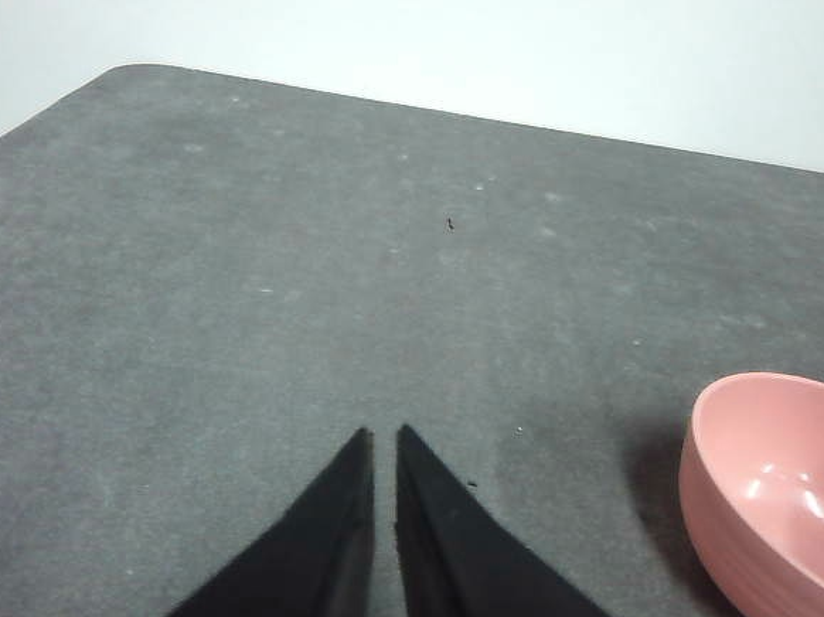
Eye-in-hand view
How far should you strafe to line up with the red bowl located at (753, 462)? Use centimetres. About 15.6 centimetres right, I think.
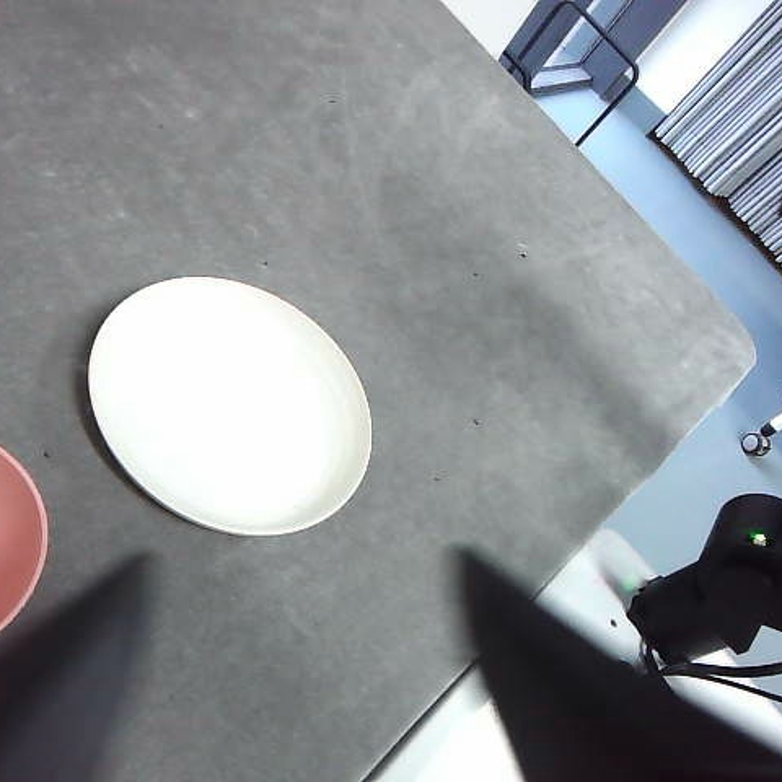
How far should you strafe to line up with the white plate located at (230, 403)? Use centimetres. About 5.3 centimetres left, I think.
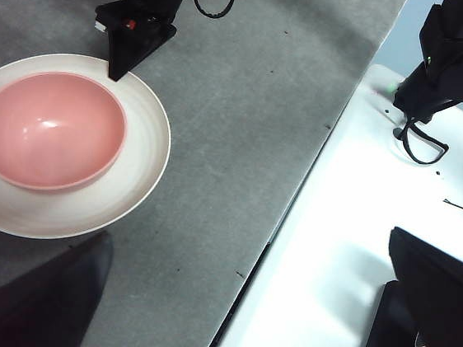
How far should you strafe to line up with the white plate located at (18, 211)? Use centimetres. About 21.2 centimetres left, I think.
